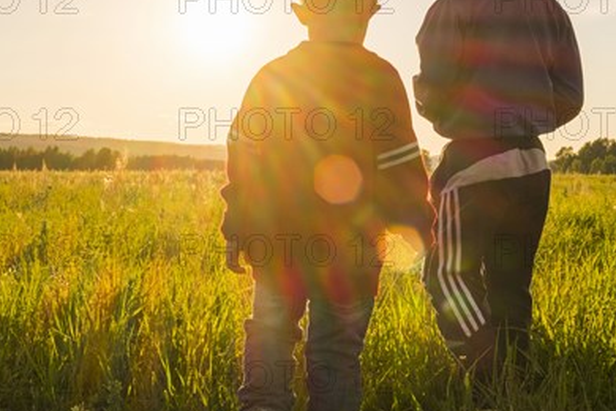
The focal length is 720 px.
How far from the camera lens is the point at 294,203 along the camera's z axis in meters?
2.79

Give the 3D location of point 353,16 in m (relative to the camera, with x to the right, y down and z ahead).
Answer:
(0.17, -0.73, 2.77)

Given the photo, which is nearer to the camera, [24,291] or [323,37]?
[323,37]

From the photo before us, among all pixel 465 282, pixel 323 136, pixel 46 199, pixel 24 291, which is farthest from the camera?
pixel 46 199

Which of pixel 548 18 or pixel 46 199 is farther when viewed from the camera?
pixel 46 199

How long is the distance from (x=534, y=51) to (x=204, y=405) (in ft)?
6.88

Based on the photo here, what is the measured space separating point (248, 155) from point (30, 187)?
9.36 metres

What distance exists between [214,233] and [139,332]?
10.6 ft

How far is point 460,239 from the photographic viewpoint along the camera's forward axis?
3272 millimetres

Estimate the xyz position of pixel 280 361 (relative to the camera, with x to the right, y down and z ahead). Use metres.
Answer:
(-0.10, 0.59, 2.81)

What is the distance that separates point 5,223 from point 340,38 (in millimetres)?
5288

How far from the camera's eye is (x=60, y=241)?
6.11 meters

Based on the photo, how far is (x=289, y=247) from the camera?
2772 millimetres

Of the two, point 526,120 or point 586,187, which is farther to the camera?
point 586,187

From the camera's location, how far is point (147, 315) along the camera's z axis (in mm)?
3793

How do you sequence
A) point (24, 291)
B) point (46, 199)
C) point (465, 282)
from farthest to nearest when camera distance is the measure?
1. point (46, 199)
2. point (24, 291)
3. point (465, 282)

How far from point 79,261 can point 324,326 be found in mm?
2920

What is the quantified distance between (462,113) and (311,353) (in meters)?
1.30

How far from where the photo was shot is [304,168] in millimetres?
2786

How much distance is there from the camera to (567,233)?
6.53 meters

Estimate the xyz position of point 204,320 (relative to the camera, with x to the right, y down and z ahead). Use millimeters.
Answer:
(-494, 546, 3518)

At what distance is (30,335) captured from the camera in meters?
3.59

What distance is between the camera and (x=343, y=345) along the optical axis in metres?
2.71
